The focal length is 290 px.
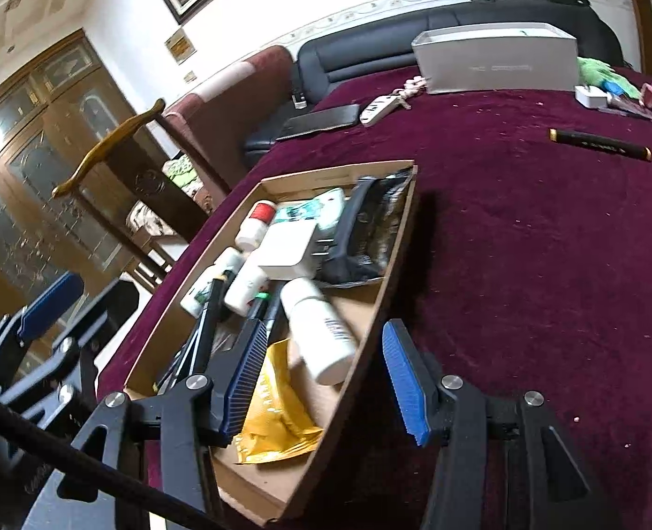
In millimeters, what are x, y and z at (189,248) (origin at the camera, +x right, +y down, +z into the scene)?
(-192, -23, 375)

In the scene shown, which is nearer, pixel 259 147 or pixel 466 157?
pixel 466 157

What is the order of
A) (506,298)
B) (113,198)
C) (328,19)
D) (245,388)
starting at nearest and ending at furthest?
(245,388)
(506,298)
(328,19)
(113,198)

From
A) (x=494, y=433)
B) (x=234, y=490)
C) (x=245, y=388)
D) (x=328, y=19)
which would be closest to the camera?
(x=494, y=433)

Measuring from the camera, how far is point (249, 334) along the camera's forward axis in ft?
0.325

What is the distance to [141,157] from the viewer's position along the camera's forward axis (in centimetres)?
63.4

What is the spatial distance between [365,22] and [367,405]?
5.802ft

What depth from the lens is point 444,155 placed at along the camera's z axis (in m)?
0.289

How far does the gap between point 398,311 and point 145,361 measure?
23.1 cm

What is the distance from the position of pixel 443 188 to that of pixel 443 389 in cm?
22.8

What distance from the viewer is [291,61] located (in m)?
1.481

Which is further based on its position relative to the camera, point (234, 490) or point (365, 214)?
point (365, 214)

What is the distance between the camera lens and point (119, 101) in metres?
2.072

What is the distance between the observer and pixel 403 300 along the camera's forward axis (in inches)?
7.92

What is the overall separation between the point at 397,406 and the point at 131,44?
3167mm

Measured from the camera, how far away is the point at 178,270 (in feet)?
1.140

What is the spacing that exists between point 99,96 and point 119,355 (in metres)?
3.140

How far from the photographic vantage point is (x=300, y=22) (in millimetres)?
1290

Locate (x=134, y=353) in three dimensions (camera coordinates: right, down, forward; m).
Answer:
(-0.220, 0.104, 0.269)

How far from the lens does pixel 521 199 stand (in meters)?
0.208

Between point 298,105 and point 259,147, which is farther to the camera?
point 298,105

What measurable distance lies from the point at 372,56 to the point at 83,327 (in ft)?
5.032

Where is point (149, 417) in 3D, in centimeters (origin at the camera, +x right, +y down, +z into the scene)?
(-4.8, 4.2, 6.0)
